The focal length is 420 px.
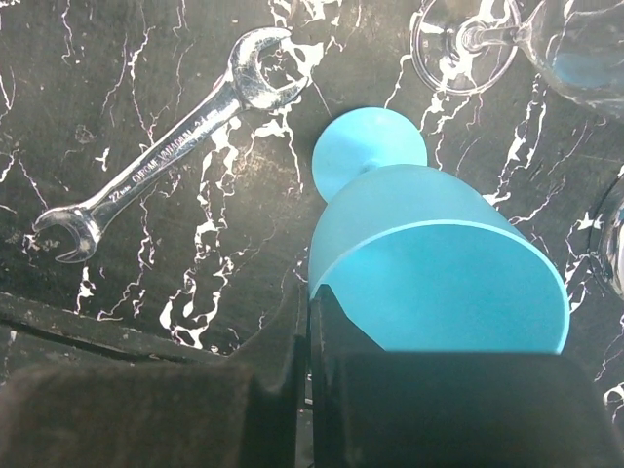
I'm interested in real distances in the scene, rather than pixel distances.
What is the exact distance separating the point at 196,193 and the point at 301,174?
7.5cm

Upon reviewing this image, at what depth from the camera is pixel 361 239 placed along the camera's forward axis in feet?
0.385

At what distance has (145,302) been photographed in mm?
331

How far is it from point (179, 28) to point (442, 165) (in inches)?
7.50

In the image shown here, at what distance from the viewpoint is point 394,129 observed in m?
0.265

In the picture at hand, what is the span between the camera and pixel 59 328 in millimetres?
341

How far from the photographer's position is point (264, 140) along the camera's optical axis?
0.283m

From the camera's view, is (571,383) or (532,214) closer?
(571,383)

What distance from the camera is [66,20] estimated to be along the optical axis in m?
0.252

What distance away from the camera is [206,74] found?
0.873ft

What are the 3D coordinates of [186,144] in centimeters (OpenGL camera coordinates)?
(-8.3, 5.9, -28.1)

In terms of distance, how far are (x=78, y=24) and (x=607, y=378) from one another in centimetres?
49.8

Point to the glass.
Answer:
(434, 263)

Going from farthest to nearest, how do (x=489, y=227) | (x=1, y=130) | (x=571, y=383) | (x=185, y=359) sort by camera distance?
(x=185, y=359)
(x=1, y=130)
(x=489, y=227)
(x=571, y=383)

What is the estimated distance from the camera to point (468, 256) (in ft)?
0.548

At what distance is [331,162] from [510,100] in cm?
12.6

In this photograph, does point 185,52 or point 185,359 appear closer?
point 185,52

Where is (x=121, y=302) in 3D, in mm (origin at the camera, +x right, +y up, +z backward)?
(-149, -54, -330)
